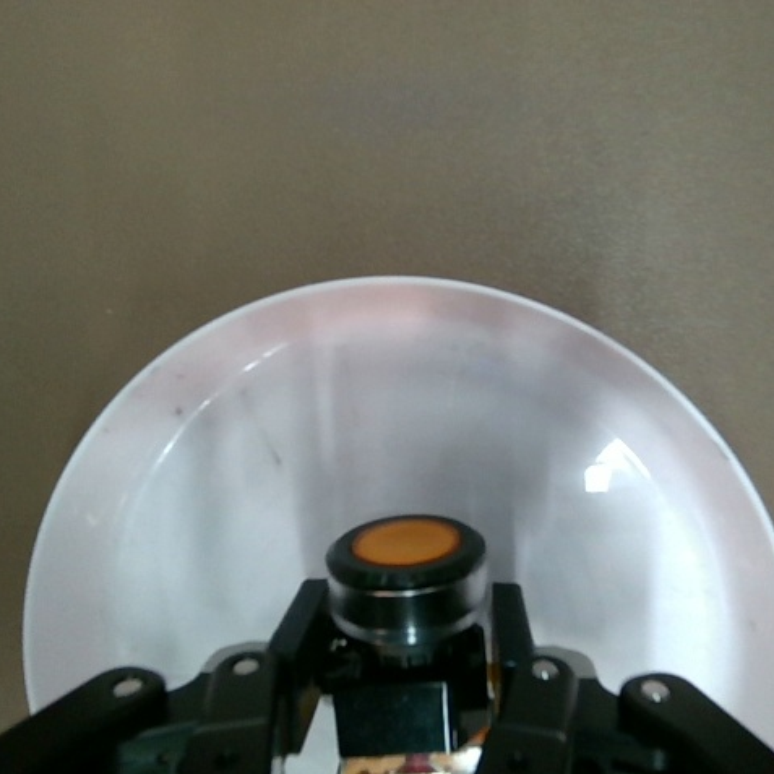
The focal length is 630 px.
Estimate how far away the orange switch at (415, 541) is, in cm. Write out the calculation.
Actual span ~ 2.4 cm
Endpoints: (349, 547), (461, 537)
Span in pixels = sqrt((461 - 349)**2 + (547 - 537)**2) = 112 px
Distance from the camera = focal length * actual span / span in pixels = 630 * 2.4 / 112 = 13.5 cm
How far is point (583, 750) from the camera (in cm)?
10.4
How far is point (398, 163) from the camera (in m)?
0.153
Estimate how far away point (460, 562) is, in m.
0.127
